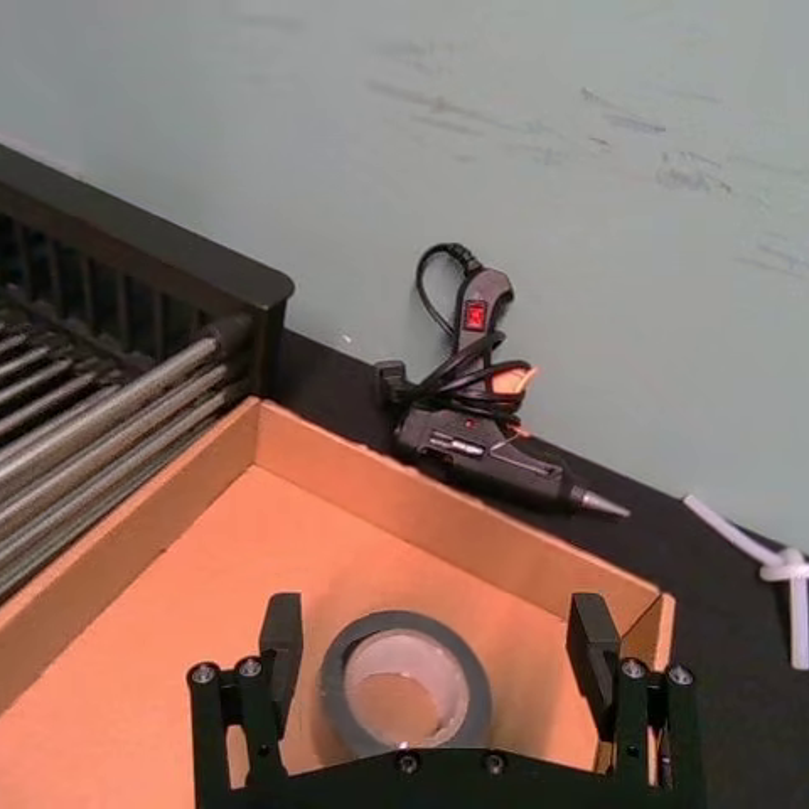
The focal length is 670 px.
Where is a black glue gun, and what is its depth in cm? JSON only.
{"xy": [460, 430], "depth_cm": 33.7}
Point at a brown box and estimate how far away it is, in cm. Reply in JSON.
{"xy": [56, 707], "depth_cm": 22.1}
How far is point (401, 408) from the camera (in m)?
0.353
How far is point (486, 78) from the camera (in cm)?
30.4
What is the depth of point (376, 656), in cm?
24.2
